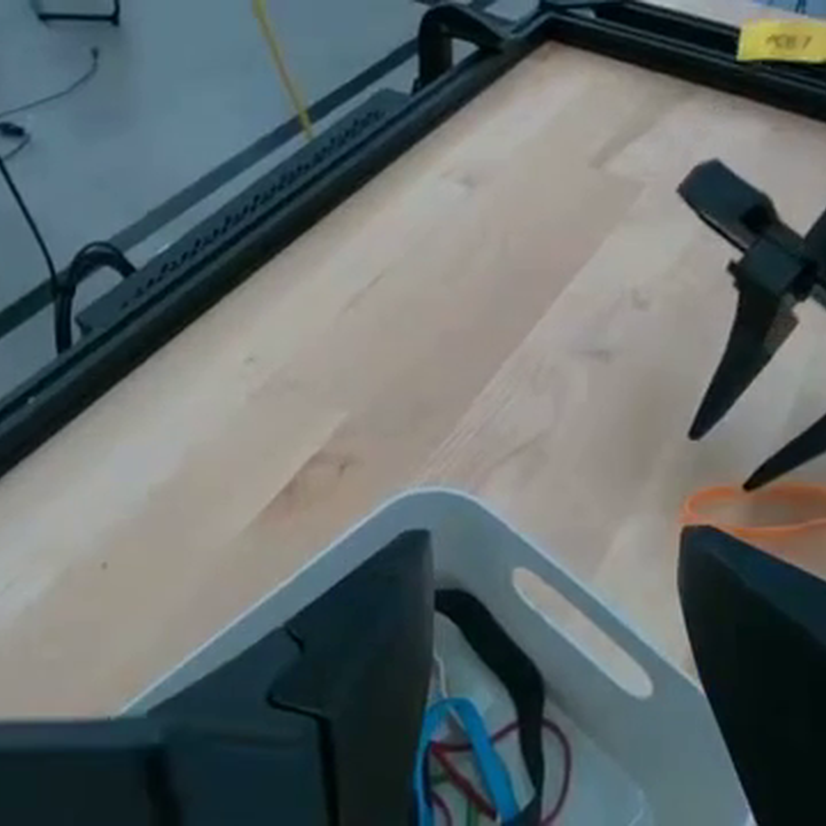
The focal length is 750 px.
Relative move from jaws to the shallow light grey plastic bin near <652, 767>? 4.6 centimetres right; 13.7 centimetres down; 9.5 centimetres forward.
